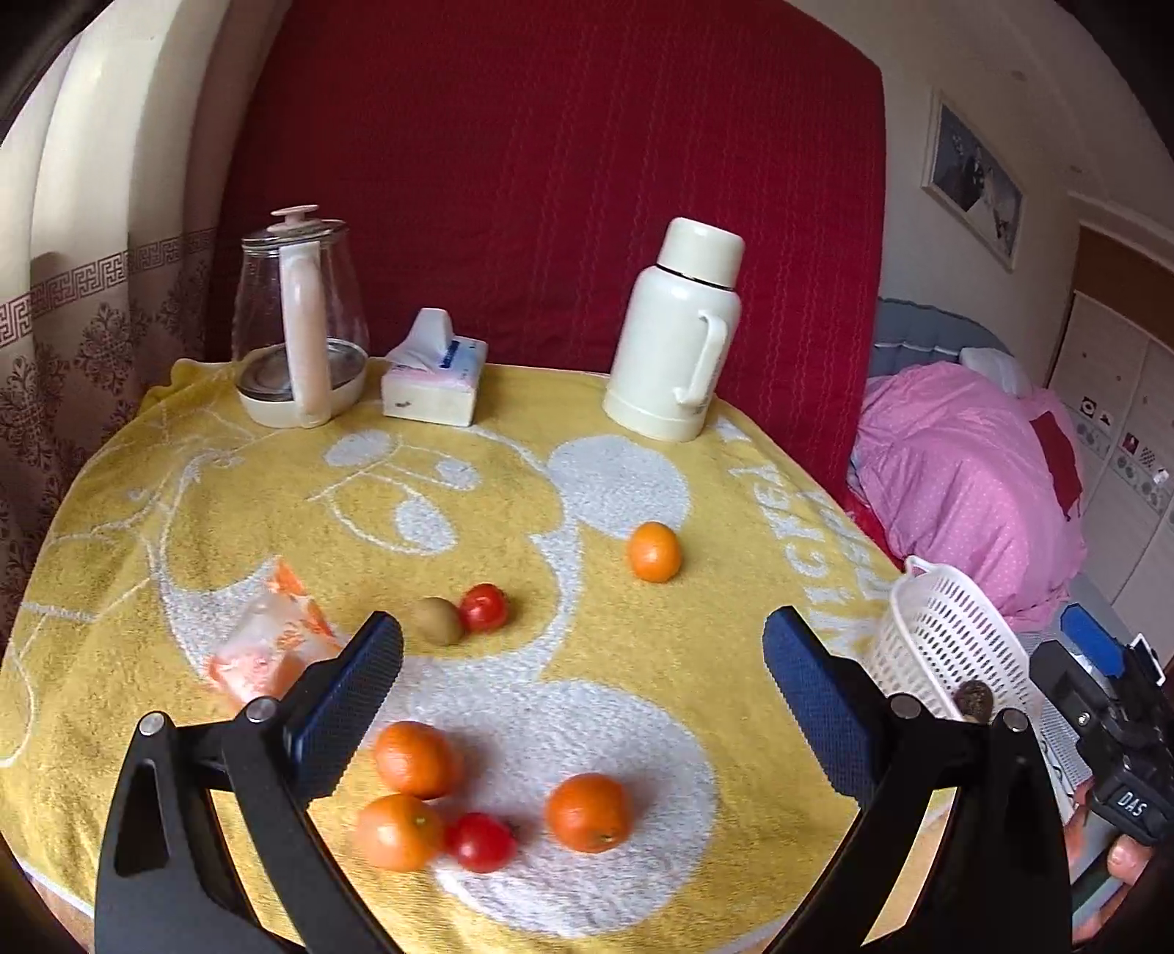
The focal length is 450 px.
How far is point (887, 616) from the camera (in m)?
0.230
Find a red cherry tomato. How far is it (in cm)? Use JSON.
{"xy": [483, 610], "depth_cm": 24.6}
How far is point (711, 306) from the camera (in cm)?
43.0
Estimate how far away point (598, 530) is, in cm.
35.6
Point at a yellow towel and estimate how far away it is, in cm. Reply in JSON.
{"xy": [646, 684], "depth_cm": 24.9}
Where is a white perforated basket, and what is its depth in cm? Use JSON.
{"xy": [939, 637], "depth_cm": 28.8}
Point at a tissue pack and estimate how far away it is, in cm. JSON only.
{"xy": [438, 395], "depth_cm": 41.7}
